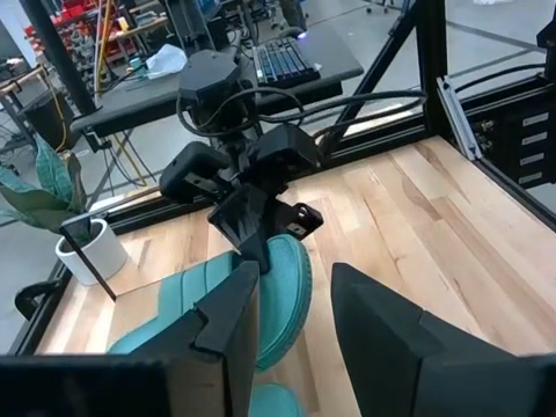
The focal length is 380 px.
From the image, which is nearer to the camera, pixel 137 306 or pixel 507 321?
pixel 507 321

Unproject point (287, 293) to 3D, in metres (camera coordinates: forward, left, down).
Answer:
(0.302, -0.008, 0.068)

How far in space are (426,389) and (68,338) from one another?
0.625 metres

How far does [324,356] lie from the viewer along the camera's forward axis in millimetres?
421

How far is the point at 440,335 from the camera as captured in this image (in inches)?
2.56

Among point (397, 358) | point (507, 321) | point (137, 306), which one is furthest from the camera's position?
point (137, 306)

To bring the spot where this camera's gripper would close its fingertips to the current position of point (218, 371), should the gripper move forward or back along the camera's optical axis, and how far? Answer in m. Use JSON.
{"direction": "back", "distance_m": 0.057}

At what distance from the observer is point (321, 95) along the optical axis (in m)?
0.972

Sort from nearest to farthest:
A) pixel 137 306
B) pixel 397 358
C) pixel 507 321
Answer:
pixel 397 358, pixel 507 321, pixel 137 306

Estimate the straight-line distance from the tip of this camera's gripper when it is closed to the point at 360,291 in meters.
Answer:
0.028

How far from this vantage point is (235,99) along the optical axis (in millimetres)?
372

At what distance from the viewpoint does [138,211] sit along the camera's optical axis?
0.776 meters

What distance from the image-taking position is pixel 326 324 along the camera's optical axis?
455 mm

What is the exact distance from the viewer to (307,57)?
3.655 feet

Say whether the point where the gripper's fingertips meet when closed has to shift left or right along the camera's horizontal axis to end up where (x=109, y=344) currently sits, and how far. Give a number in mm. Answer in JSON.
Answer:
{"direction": "left", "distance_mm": 245}

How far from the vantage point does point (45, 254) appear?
2493 millimetres

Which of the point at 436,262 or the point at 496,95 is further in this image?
the point at 496,95

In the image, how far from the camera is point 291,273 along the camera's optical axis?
0.311m

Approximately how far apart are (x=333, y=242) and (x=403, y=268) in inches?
4.43

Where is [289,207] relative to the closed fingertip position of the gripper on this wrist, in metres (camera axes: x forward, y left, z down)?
(0.277, -0.006, -0.021)

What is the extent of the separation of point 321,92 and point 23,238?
278.9 centimetres

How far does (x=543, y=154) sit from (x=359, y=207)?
0.427 metres

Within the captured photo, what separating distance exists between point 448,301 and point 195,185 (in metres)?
0.314

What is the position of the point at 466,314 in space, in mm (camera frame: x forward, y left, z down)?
(415, -205, 116)

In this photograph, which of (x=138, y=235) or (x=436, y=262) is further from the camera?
(x=138, y=235)

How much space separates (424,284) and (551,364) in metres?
0.458

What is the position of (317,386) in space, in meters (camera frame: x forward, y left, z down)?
(0.396, -0.042, 0.188)
